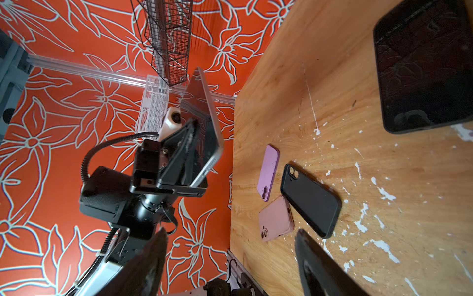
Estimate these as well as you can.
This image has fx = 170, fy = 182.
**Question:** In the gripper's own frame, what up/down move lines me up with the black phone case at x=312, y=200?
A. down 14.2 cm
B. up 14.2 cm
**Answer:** A

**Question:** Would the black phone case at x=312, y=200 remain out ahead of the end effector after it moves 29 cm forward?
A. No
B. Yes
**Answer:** A

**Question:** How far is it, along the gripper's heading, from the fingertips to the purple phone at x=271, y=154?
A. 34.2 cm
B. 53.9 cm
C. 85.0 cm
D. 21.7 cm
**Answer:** A

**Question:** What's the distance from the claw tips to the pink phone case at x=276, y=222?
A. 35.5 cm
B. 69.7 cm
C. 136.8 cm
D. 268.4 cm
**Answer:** A

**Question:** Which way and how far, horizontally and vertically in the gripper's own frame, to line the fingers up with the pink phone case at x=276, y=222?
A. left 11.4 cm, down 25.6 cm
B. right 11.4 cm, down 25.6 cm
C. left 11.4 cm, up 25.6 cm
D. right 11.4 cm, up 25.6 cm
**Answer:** B

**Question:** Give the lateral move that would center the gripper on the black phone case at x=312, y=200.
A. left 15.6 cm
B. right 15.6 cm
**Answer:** B

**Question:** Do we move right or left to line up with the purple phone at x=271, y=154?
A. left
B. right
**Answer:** B

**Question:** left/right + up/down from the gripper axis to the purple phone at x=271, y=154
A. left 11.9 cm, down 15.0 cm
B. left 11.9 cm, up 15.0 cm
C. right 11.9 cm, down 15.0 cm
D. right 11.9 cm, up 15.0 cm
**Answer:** C

